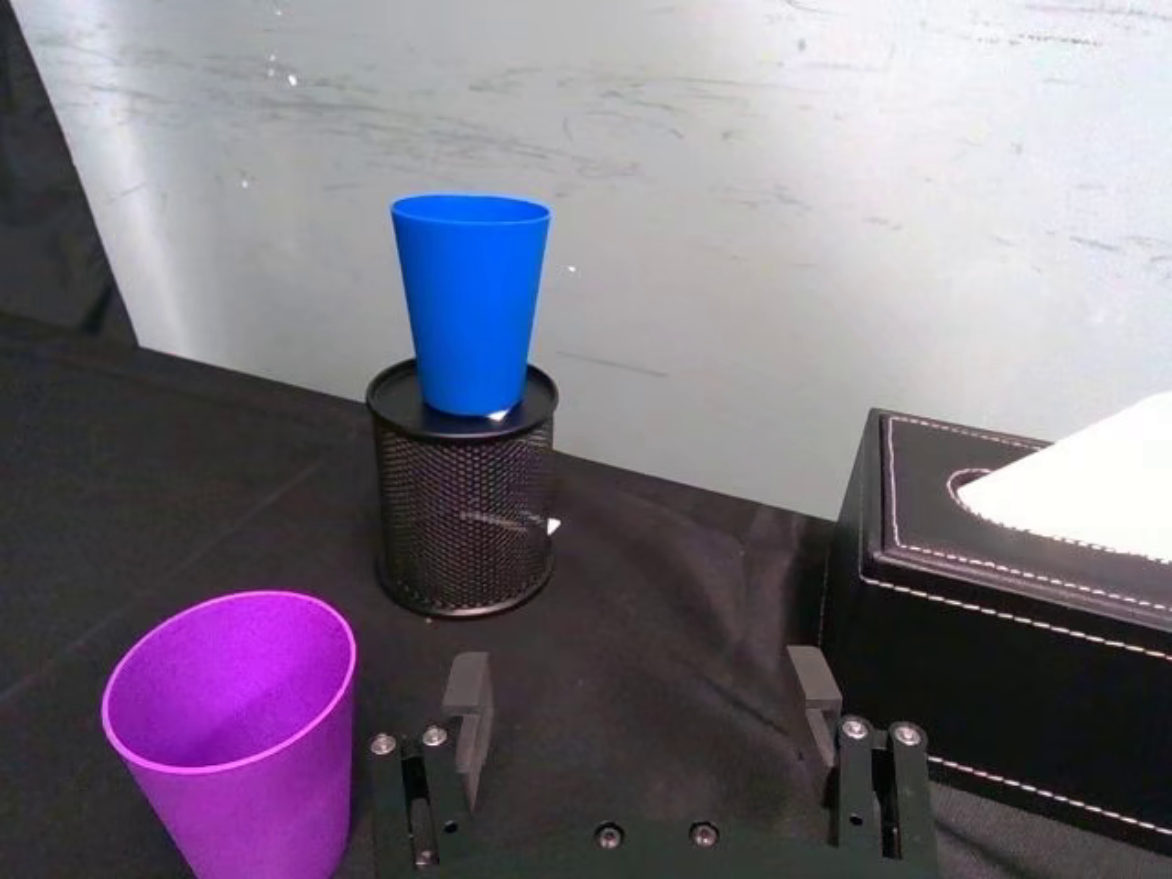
proximity winner the blue cup at (473, 304) vs the purple cup at (235, 740)	the purple cup
the blue cup at (473, 304) width, estimated	5.1 centimeters
the blue cup at (473, 304) span	9.8 centimeters
est. distance the purple cup at (235, 740) to the blue cup at (473, 304)	17.3 centimeters
